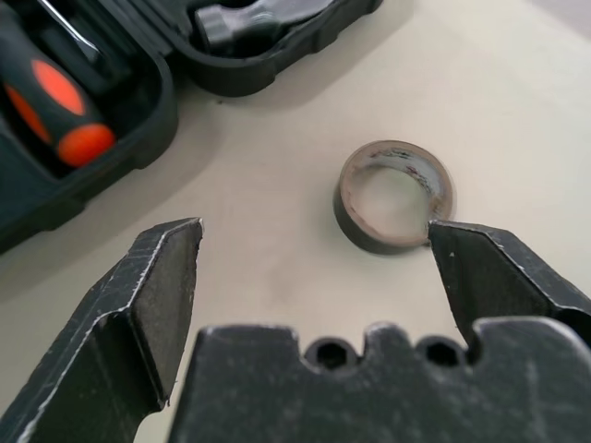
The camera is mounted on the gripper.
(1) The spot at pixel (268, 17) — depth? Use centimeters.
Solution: 17.9 centimeters
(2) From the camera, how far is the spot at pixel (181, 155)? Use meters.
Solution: 0.171 meters
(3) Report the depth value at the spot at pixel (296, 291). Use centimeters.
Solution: 15.2 centimeters
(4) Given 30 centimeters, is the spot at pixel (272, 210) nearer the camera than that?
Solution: yep
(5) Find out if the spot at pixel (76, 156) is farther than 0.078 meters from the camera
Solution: yep
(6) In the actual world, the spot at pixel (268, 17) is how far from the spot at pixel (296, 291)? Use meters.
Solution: 0.133 meters
